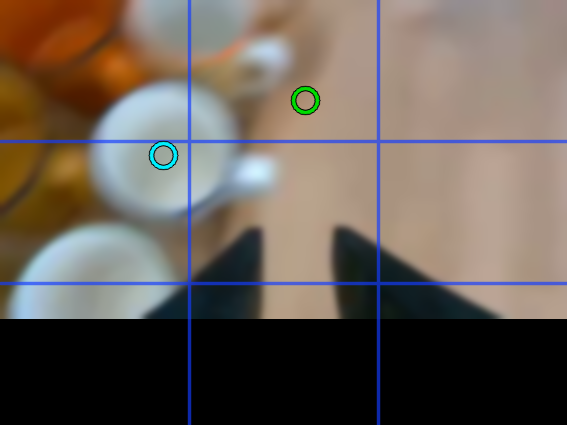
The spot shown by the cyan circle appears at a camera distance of 24.5 centimetres.
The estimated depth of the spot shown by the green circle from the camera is 38.7 centimetres.
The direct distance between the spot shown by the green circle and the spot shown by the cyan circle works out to 17.6 centimetres.
